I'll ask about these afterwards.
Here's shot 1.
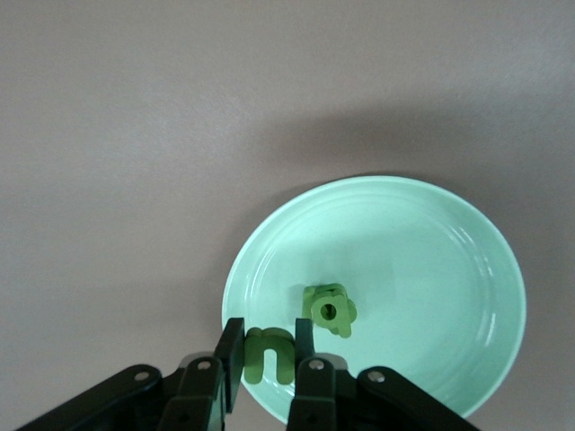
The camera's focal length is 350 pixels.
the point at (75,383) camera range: 28.4 cm
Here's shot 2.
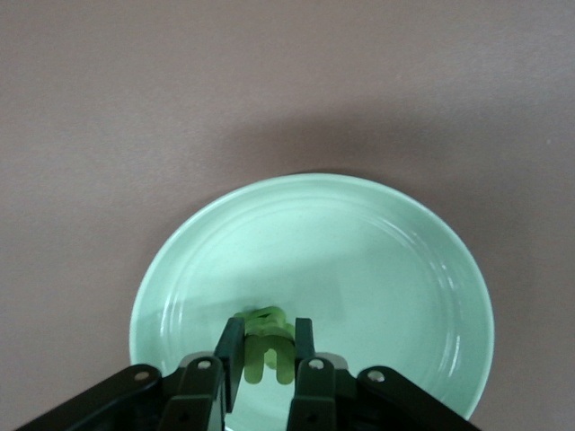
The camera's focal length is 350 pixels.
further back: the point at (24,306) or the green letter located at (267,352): the point at (24,306)
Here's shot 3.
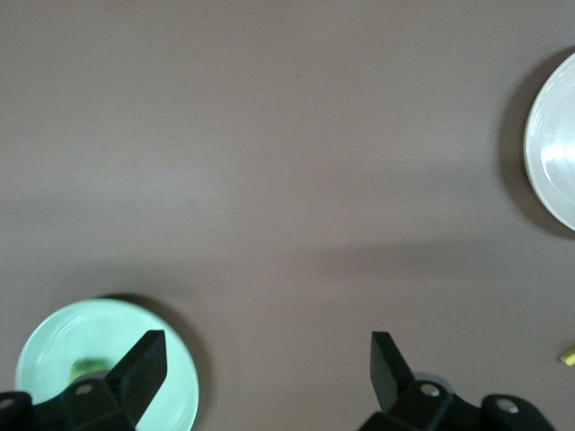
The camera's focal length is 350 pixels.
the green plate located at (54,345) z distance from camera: 38.7 cm
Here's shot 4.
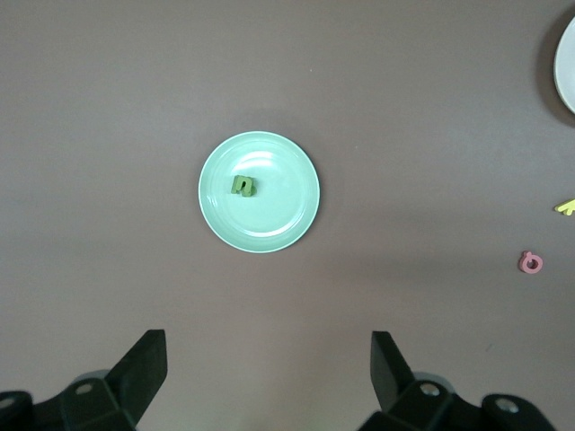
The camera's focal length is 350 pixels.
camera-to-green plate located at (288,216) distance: 59.4 cm
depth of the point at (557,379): 61.6 cm
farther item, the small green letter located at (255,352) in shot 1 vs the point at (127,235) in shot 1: the point at (127,235) in shot 1
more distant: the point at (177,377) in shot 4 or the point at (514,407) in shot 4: the point at (177,377) in shot 4
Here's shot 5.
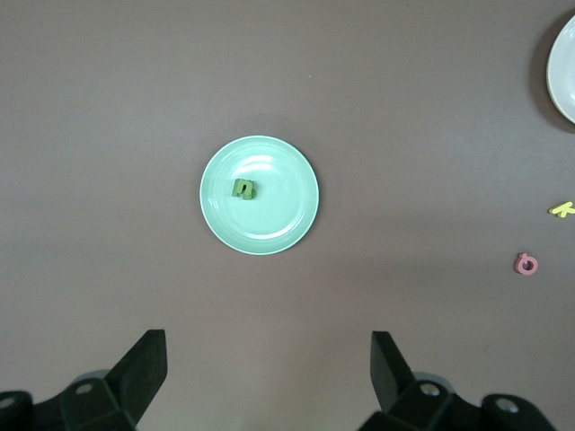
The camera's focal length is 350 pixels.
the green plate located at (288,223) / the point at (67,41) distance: 48.7 cm
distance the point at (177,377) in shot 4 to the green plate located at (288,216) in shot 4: 37.7 cm
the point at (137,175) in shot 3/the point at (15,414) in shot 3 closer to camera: the point at (15,414) in shot 3
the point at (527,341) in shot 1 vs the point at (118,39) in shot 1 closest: the point at (118,39) in shot 1
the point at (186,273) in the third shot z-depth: 38.1 cm
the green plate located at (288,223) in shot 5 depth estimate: 60.6 cm
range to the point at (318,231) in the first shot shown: 24.1 cm
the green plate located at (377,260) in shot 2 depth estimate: 20.4 cm
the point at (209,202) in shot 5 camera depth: 59.7 cm
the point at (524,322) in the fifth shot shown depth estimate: 61.3 cm
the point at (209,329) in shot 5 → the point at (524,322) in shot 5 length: 56.8 cm
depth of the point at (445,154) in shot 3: 35.7 cm
